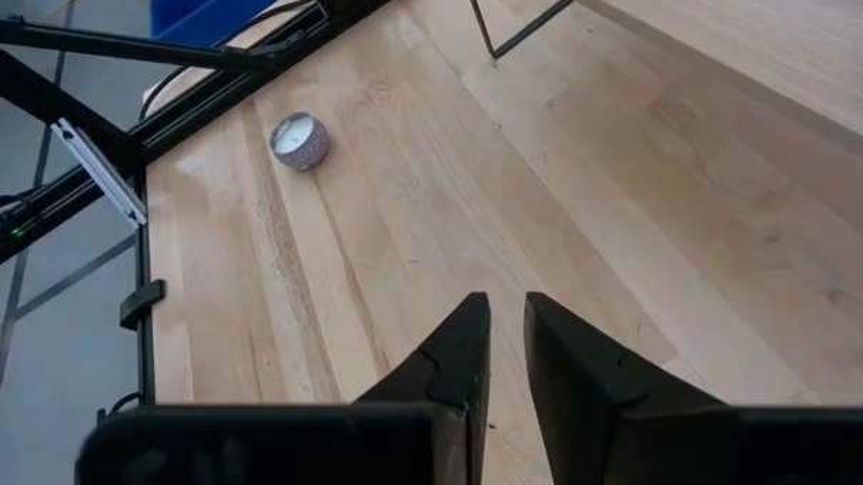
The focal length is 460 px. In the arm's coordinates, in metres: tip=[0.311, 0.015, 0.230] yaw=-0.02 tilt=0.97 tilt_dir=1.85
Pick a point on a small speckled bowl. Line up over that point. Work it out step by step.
Small speckled bowl: pixel (300, 140)
Spot straight below the gripper: (620, 433)
Offset right in the picture: about -0.271 m
Offset up in the picture: about 0.295 m
Picture right, in the arm's axes = (cos(yaw), sin(yaw)) = (cos(-0.02), sin(-0.02)) = (1.000, -0.020)
Picture up, in the arm's axes = (-sin(yaw), cos(yaw)) = (0.020, 1.000)
Move = offset right * picture right + offset up * picture up = -0.271 * (1.000, -0.020) + 0.295 * (0.020, 1.000) = (-0.265, 0.300) m
New position = tip + move = (0.311, 0.015) + (-0.265, 0.300) = (0.046, 0.315) m
Distance to move = sqrt((-0.265)^2 + 0.300^2) = 0.400 m
Lined up already (within 0.02 m)? 0.400 >= 0.02, so no
